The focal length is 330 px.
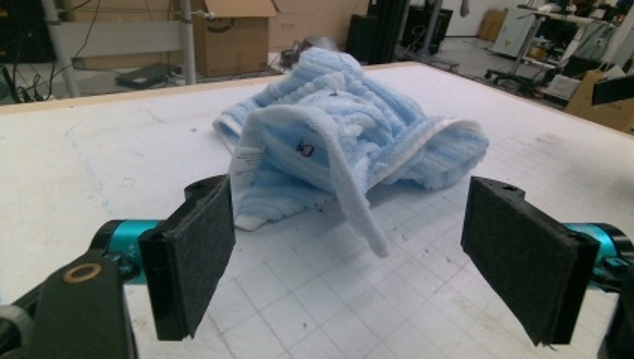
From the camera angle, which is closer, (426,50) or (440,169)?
(440,169)

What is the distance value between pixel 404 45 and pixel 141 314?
3.727 m

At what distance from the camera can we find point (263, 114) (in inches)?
7.44

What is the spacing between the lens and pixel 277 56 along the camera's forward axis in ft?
8.661

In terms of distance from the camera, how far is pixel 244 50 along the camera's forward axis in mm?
2323

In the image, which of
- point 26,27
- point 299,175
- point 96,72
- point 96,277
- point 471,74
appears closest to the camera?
point 96,277

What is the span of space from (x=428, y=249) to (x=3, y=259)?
0.238 m

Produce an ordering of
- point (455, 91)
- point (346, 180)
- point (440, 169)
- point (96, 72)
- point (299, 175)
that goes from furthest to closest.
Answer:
point (96, 72) > point (455, 91) > point (440, 169) > point (299, 175) > point (346, 180)

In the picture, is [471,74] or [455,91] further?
[471,74]

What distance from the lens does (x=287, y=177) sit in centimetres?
22.7

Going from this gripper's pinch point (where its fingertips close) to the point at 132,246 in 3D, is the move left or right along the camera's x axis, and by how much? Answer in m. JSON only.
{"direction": "left", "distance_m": 0.051}

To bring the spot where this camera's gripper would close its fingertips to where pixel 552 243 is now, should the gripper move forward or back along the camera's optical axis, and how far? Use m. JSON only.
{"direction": "back", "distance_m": 0.046}

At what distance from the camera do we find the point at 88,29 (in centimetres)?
148.0

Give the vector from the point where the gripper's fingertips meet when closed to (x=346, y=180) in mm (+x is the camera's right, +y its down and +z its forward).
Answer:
(5, -7, 48)

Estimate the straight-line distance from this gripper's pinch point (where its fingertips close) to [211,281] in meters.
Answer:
0.051

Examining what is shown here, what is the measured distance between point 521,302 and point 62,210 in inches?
9.39

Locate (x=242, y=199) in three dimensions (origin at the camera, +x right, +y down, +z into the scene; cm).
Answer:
(-4.9, 1.3, 21.3)

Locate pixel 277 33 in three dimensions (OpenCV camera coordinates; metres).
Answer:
(-0.322, -1.179, 2.614)

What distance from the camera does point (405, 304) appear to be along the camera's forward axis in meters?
0.174

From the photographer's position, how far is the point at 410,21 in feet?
10.825

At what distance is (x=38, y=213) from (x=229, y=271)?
0.125 m

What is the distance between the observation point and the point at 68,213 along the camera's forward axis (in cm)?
19.7

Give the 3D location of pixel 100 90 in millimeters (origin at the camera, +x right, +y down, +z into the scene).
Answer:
(-1281, -528, 1908)

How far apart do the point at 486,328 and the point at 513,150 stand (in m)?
0.264

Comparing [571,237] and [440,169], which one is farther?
[440,169]

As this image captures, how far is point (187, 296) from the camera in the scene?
0.070 meters

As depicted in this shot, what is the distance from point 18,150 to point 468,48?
468.7cm
